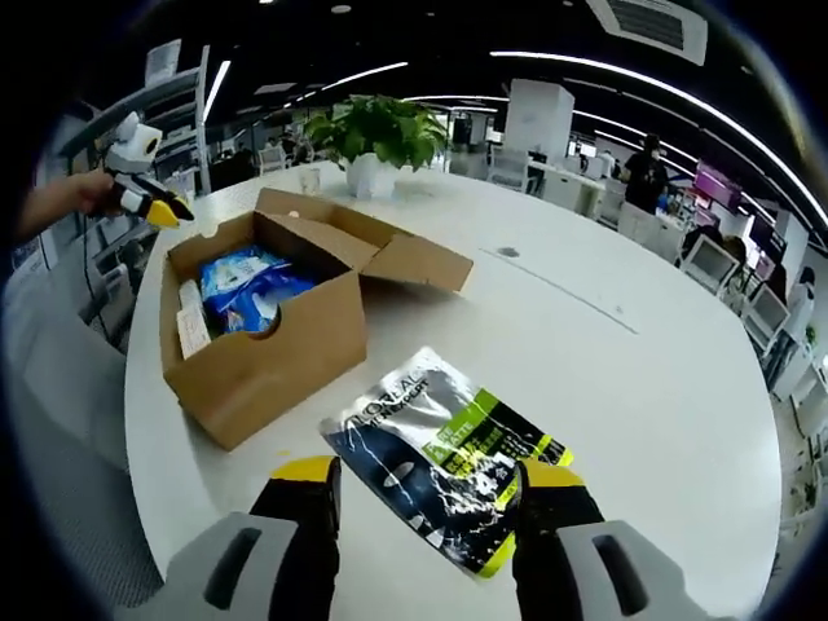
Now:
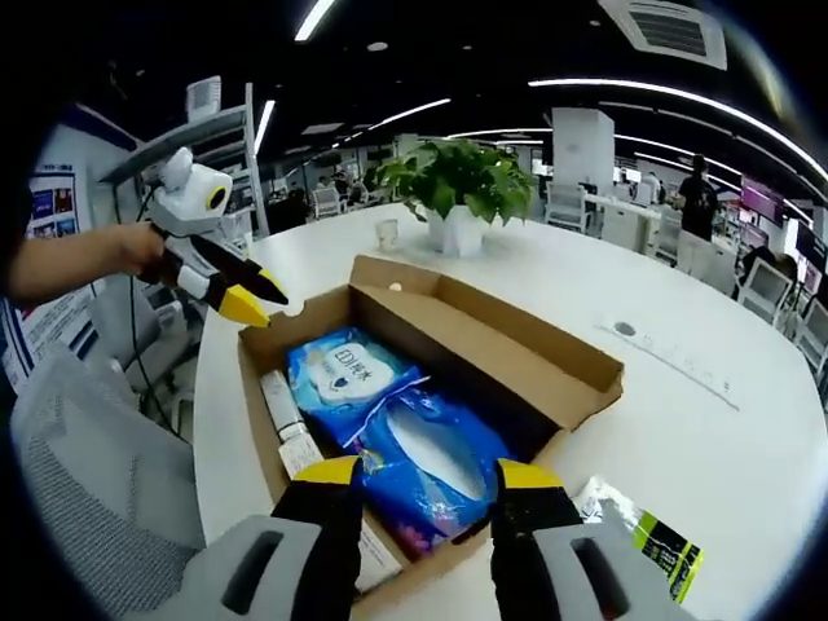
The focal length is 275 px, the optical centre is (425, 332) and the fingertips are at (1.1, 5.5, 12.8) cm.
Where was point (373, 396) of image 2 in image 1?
[251, 282]
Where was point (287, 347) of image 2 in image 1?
[202, 262]
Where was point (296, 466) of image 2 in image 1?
[186, 332]
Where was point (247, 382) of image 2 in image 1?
[166, 285]
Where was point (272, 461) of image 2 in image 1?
[169, 330]
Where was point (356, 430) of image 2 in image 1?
[230, 300]
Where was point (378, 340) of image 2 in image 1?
[269, 251]
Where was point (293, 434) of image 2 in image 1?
[191, 313]
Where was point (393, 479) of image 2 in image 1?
[246, 328]
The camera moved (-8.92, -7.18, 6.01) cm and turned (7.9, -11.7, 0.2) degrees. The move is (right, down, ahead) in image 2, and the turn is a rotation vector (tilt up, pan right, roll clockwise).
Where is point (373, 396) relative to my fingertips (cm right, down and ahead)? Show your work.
In image 1: (251, 282)
Lens distortion: too large to triangulate
Depth by eye ≈ 22.7 cm
Right of the camera ≈ -4.5 cm
Down from the camera ≈ 5.4 cm
Offset = (right, down, depth) - fingertips = (-4.5, 5.4, 22.7) - (1.1, 5.5, 12.8) = (-5.6, -0.1, 9.9) cm
Would closing now pinch that exact spot? no
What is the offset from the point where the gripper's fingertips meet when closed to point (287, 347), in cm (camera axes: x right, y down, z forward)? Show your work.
In image 1: (202, 262)
Lens distortion: too large to triangulate
Depth by eye ≈ 30.2 cm
Right of the camera ≈ -16.7 cm
Down from the camera ≈ 1.8 cm
Offset = (right, down, depth) - fingertips = (-16.7, 1.8, 30.2) - (1.1, 5.5, 12.8) = (-17.8, -3.7, 17.4) cm
Would closing now pinch that exact spot? no
